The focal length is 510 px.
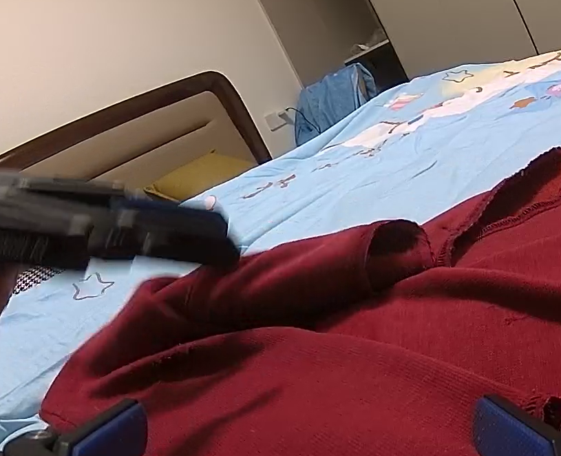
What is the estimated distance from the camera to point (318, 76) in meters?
3.08

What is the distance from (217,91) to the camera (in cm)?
232.9

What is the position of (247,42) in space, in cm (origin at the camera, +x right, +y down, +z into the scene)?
(-19.6, -106.4, 279.7)

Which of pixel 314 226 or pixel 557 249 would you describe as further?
pixel 314 226

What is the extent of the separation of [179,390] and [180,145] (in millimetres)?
1975

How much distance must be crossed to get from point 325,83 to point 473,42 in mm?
857

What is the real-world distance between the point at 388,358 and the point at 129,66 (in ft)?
7.95

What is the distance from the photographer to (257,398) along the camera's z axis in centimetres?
18.8

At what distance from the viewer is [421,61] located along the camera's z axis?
280.7cm

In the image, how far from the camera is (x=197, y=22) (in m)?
2.61

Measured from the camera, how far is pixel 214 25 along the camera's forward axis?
2.67 meters

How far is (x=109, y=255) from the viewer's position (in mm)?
171

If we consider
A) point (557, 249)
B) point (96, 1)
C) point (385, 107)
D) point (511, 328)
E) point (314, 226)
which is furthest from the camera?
point (96, 1)

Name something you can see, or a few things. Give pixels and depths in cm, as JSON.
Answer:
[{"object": "red sweater", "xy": [546, 300], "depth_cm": 15.6}]

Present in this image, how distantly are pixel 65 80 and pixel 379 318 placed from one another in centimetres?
225.7

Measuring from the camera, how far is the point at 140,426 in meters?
0.11

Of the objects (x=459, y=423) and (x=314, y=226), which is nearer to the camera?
(x=459, y=423)

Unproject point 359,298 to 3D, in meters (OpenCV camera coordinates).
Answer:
(0.036, 0.032, 0.229)
